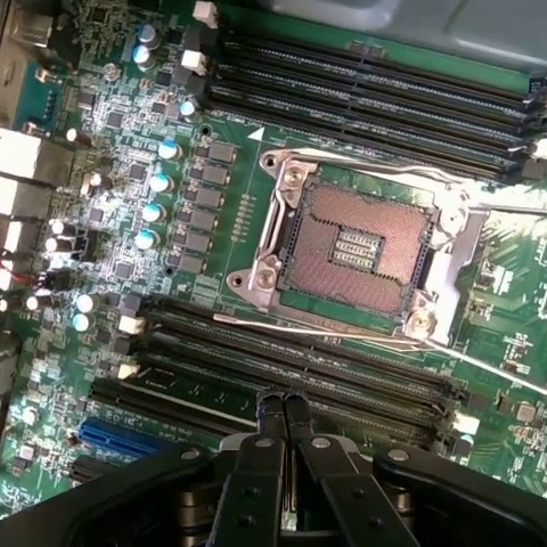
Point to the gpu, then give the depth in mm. I can't find the gpu in this picture.
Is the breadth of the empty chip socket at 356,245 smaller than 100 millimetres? yes
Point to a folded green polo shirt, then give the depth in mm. I can't spot any folded green polo shirt.
